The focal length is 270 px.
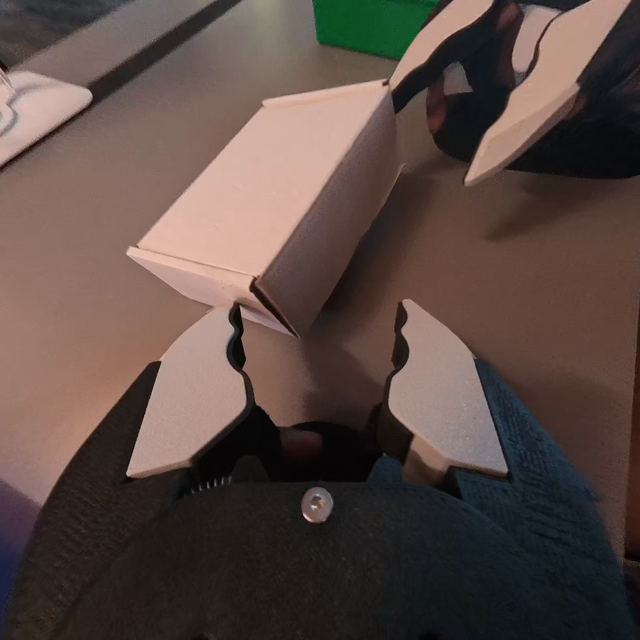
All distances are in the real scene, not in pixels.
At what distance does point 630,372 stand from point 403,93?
22.4cm

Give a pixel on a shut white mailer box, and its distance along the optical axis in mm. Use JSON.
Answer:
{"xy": [270, 207], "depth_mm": 138}

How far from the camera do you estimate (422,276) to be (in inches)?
7.83

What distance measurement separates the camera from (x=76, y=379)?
0.180m

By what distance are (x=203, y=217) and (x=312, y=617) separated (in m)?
0.163

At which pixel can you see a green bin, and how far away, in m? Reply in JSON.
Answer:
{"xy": [367, 24], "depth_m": 0.313}

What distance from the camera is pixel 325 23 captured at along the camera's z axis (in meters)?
0.334

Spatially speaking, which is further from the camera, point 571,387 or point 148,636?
point 571,387

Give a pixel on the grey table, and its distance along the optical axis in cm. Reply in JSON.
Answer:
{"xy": [502, 311], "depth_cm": 18.3}

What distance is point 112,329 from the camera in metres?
0.194

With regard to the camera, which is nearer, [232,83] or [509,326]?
[509,326]

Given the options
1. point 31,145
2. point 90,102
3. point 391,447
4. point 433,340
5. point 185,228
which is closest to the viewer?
point 391,447

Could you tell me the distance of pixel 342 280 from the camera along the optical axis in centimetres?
20.1

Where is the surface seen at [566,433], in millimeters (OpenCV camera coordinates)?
(138, 63, 150)

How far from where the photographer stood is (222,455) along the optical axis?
66 mm

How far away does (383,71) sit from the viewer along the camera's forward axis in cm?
32.2

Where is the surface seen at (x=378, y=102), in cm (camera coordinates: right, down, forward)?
(3.4, -12.7, 15.7)

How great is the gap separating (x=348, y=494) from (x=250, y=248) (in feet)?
0.352

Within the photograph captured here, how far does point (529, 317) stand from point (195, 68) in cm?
47.4

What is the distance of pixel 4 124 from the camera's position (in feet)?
0.990
